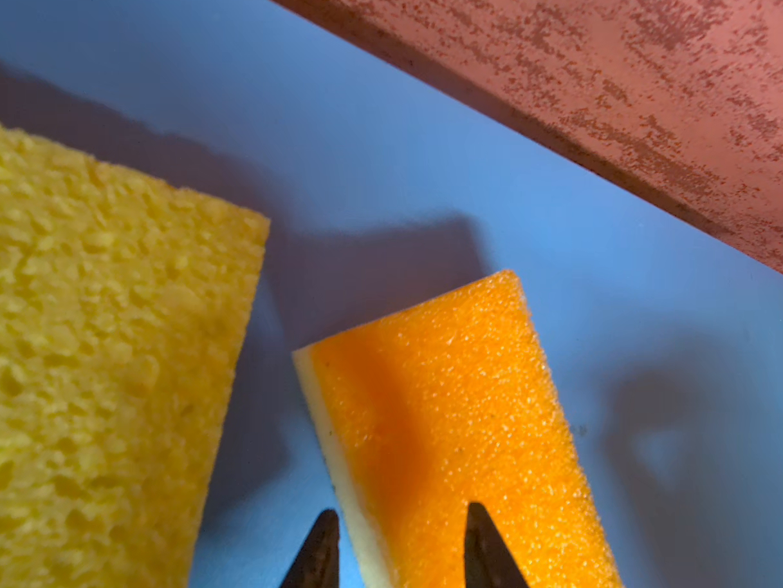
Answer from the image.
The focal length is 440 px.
Input: My fingers vs the blue board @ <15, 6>: how far apart, left to right (inches)? Return JSON. Use signs: + is right.
Output: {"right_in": -3.5}
Input: So if I just push forward from here, do I pass within 2 inches of the yellow sponge @ <23, 293>? Return JSON.
Output: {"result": false}
Input: Forward distance along the approach axis, fingertips to the orange sponge @ <430, 392> (inches)? Return JSON.
Output: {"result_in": 1.0}
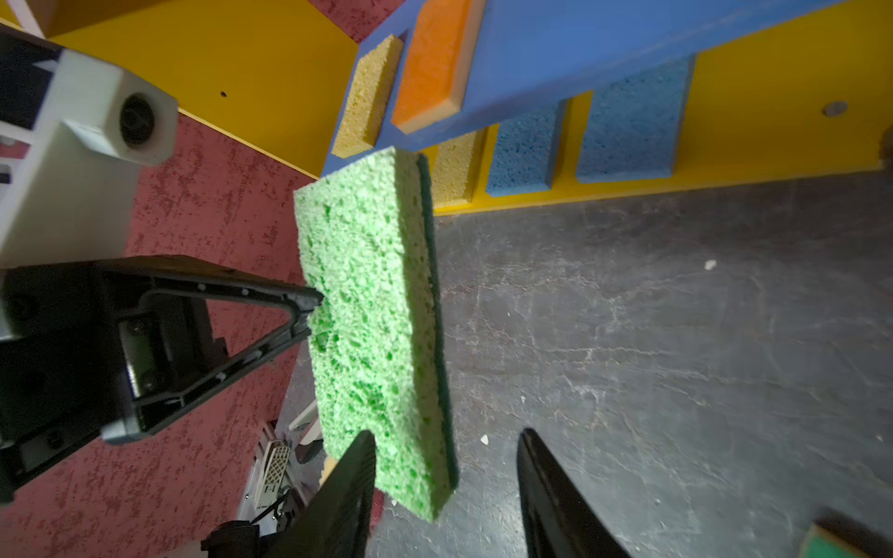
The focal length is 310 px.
Input: My fingers vs the yellow sponge @ <376, 66>: how far apart, left to right (inches)? Return JSON. Count right as positive.
Output: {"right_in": -2.9}
Input: Forward distance along the approach axis, fingertips to the top orange sponge @ <448, 24> (inches)? Return JSON.
Output: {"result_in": 9.5}
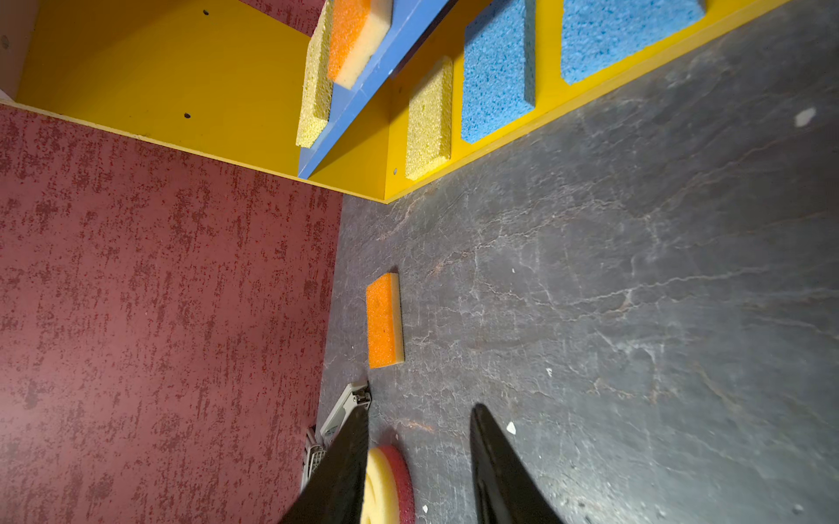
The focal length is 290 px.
Input: My fingers vs the yellow sponge @ <429, 108>: how far apart, left to right (inches)? Return JSON. Use signs: + is right.
Output: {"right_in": 0.7}
Input: Forward distance along the approach axis, fingertips to the yellow sponge @ <429, 108> (inches)? Return JSON.
Output: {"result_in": 13.1}
